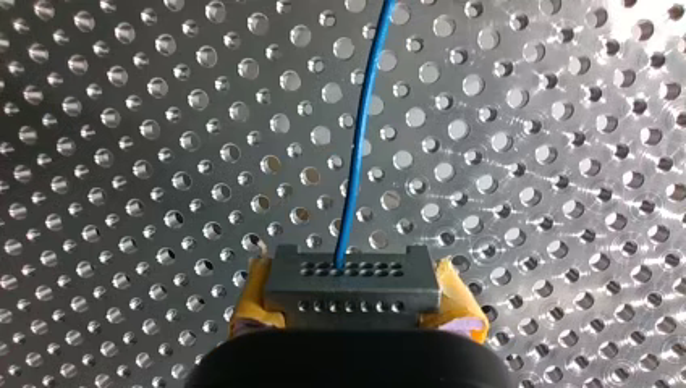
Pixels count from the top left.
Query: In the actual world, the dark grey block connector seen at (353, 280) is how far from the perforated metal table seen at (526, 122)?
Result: 142 millimetres
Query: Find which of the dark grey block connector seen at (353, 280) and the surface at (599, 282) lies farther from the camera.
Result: The surface at (599, 282)
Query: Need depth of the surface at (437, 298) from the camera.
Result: 111 millimetres
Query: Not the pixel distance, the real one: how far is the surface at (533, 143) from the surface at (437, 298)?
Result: 135 millimetres
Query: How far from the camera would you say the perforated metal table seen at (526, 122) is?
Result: 219 millimetres
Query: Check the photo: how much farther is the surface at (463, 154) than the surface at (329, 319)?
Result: 109 millimetres
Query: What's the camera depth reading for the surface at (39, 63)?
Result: 233 millimetres
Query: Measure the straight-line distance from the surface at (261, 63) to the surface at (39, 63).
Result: 108 millimetres
